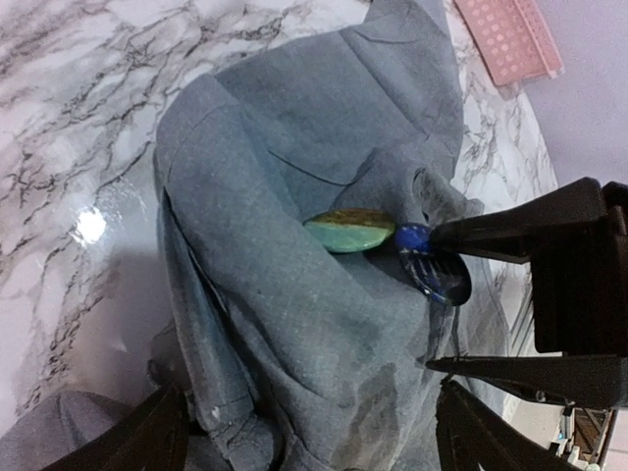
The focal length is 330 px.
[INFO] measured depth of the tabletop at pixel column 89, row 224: 13.1cm
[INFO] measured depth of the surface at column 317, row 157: 20.0cm
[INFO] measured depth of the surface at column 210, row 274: 11.1cm
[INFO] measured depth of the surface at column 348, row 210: 15.8cm
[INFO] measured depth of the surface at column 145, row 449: 6.5cm
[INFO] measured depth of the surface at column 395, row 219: 15.1cm
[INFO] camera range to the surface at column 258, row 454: 9.2cm
